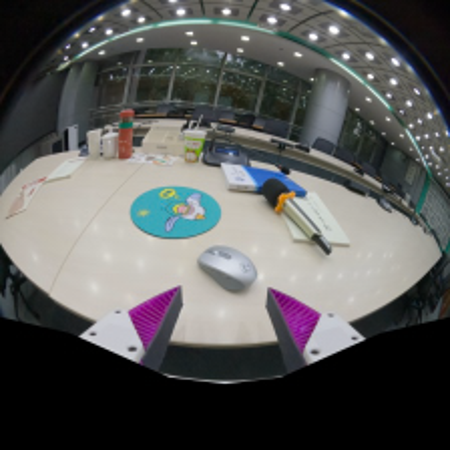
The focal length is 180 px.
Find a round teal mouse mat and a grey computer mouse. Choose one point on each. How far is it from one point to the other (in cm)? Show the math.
Round teal mouse mat: at (177, 209), depth ~ 40.1 cm
Grey computer mouse: at (228, 266), depth ~ 26.1 cm
Difference in the image plane ~ 15.1 cm
Depth difference = 40.1 - 26.1 = 14.0 cm
Distance = sqrt(difference in the image plane**2 + depth difference**2) = sqrt(15.1**2 + 14.0**2) = 20.6 cm
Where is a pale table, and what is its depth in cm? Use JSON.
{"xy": [81, 242], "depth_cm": 26.1}
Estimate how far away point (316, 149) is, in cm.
307.1
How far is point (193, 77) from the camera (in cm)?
360.6
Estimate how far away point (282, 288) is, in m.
0.281
